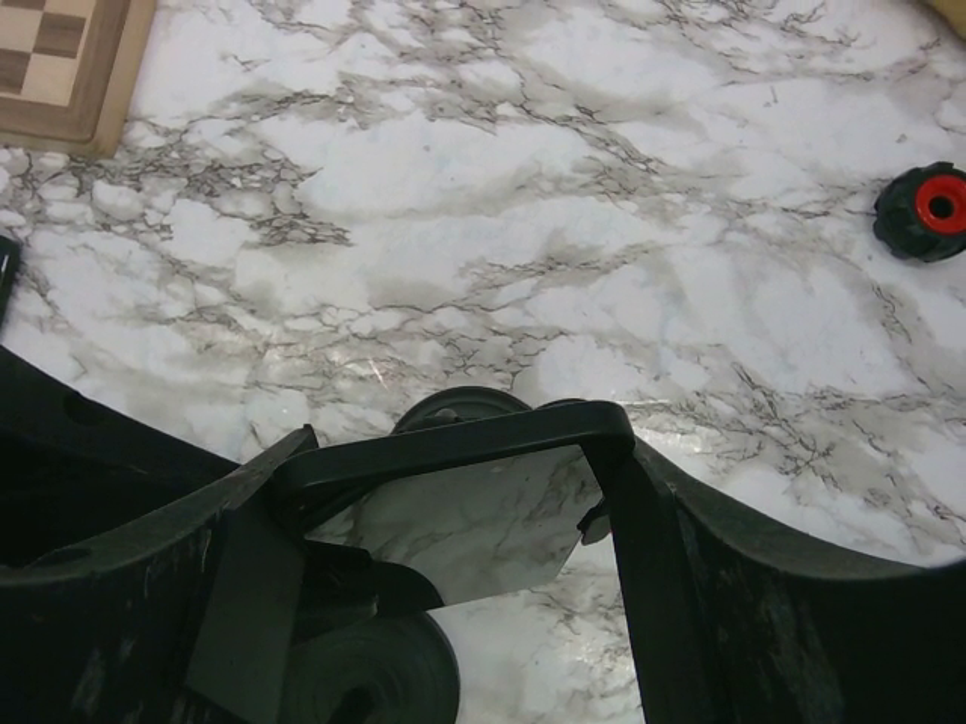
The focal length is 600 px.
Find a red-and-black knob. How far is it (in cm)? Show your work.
Pixel: (921, 210)
Endpoints: (919, 168), (919, 258)
Apparent size = 258 - 168 = 90 px
Physical size: about 5.4 cm
Depth = focal length * physical size / apparent size = 600 * 5.4 / 90 = 36.0 cm
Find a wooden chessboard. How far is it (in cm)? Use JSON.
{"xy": [71, 53], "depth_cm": 38.5}
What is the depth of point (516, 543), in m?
0.16
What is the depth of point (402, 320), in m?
0.38
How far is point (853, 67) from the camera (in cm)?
39.1
